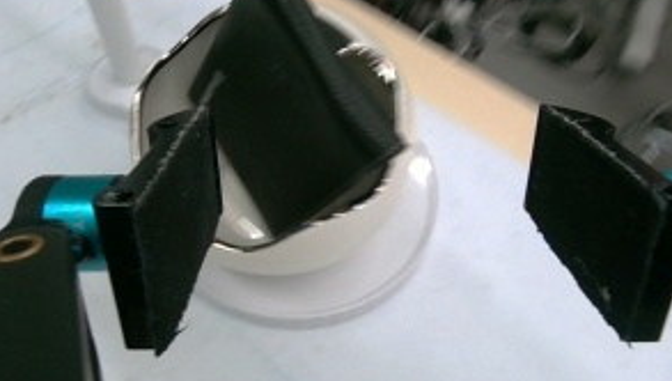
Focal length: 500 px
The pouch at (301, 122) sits 0.202 meters from the camera.
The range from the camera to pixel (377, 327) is 0.267 meters.
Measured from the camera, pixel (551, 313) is 0.278 meters away.
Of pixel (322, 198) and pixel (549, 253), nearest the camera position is pixel (322, 198).
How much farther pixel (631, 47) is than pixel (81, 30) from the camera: 0.948 meters.
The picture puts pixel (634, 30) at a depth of 1.362 meters.
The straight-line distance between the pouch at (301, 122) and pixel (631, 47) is 1.433 meters.
